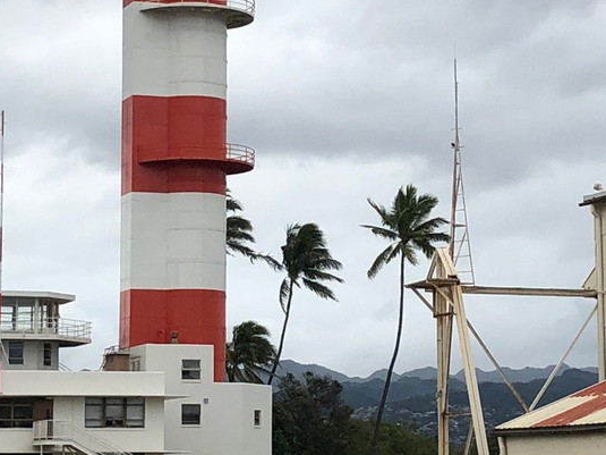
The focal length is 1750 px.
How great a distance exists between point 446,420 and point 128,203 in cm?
3008

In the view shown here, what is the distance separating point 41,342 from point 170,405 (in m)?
8.96

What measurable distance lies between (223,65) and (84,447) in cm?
1682

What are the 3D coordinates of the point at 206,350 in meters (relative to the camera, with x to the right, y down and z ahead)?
(-3.99, 5.06, 72.92)

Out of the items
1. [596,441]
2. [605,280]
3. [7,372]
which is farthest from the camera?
[7,372]

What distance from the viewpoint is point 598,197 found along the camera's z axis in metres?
48.6

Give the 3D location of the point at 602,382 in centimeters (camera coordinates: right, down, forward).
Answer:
(772, 400, 4527)

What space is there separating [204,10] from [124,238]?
396 inches

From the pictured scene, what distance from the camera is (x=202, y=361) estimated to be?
72.8 m

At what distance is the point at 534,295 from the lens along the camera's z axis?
47.0 meters

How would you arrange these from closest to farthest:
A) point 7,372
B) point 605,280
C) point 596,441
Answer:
1. point 596,441
2. point 605,280
3. point 7,372

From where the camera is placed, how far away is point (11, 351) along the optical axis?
258 ft

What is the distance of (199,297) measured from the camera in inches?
2869

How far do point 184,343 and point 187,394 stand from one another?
210 cm

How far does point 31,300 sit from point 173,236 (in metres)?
10.1

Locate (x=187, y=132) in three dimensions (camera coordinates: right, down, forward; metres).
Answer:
(-4.75, -3.91, 71.87)

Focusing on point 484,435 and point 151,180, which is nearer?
point 484,435

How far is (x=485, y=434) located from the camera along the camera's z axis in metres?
43.4

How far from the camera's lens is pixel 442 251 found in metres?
45.0

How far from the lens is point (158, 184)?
7231cm

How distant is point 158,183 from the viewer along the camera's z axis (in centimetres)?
7231

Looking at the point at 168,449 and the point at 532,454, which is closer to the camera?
the point at 532,454

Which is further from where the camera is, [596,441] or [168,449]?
[168,449]
